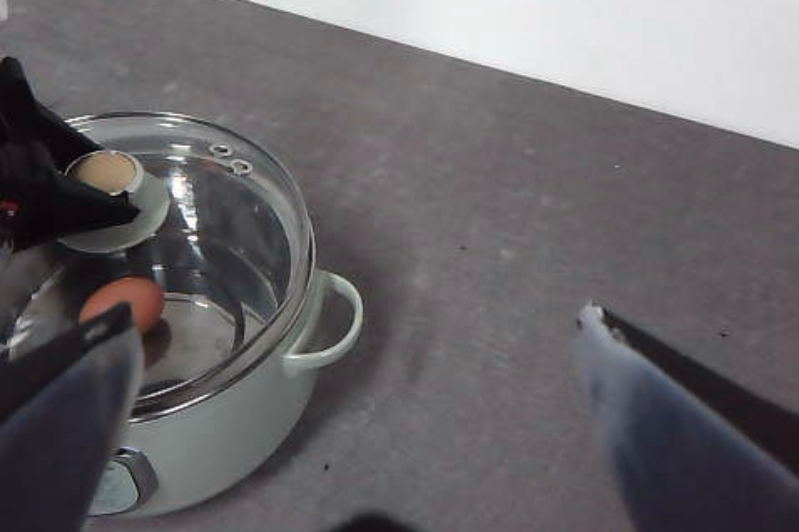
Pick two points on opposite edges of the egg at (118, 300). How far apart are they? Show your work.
Real span: about 5.0 cm
Edge pixels: (89, 296), (161, 308)
Span in pixels = sqrt((161 - 89)^2 + (308 - 296)^2) = 73 px
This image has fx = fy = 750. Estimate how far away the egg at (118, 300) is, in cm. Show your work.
Depth = focal length * real span / span in pixels = 750 * 5.0 / 73 = 51.4 cm
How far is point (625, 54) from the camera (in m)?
0.822
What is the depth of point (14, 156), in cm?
40.2
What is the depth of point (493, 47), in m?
0.879
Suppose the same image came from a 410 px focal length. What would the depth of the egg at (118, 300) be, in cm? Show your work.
Depth = focal length * real span / span in pixels = 410 * 5.0 / 73 = 28.1 cm
